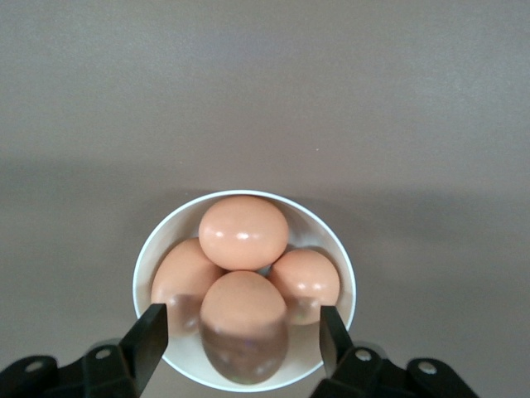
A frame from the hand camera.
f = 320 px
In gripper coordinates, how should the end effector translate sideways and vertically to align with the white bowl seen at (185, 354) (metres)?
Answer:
It's 0.037m left and 0.033m down in the gripper's frame.
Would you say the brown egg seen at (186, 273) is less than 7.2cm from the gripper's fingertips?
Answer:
Yes
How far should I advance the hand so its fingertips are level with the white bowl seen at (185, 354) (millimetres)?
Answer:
About 19mm.
